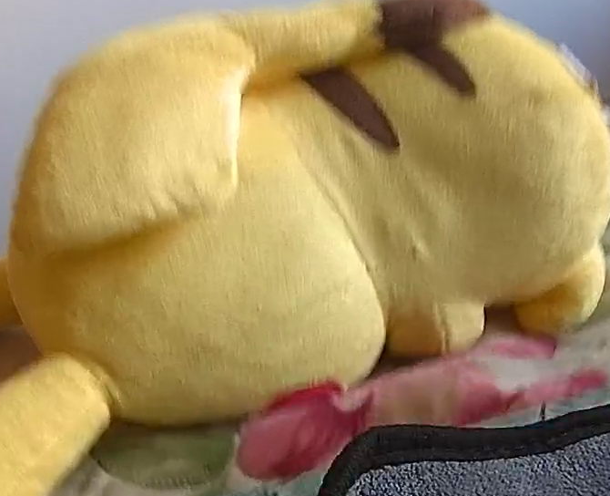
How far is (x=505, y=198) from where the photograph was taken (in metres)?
0.380

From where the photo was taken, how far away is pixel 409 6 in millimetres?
388

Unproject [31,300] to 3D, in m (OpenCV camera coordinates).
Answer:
(-0.150, 0.025, 0.351)

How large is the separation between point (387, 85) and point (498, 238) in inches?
4.33

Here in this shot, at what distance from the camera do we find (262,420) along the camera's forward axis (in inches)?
13.99

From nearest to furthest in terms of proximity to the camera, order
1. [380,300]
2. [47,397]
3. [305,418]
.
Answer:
[47,397], [305,418], [380,300]

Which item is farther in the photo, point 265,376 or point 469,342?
point 469,342

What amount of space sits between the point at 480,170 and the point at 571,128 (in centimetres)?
6.5

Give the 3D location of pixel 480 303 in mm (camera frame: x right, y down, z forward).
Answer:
(106, 32, 402)

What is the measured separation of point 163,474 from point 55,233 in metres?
0.132

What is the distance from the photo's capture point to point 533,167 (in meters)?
0.377

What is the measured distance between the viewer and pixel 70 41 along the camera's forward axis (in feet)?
4.179

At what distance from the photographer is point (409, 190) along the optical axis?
14.94 inches

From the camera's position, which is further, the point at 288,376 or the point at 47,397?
the point at 288,376

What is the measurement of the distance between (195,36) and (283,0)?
1031mm

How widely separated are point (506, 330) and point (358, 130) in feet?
0.527

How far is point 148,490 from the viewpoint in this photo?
31.5 centimetres

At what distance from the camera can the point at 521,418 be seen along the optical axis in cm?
30.9

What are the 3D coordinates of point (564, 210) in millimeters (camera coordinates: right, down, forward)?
(154, -26, 386)

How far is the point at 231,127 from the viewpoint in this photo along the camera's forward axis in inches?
13.70

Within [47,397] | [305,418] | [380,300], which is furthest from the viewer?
[380,300]

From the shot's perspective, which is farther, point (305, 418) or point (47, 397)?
point (305, 418)

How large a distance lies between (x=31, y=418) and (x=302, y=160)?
0.198 meters
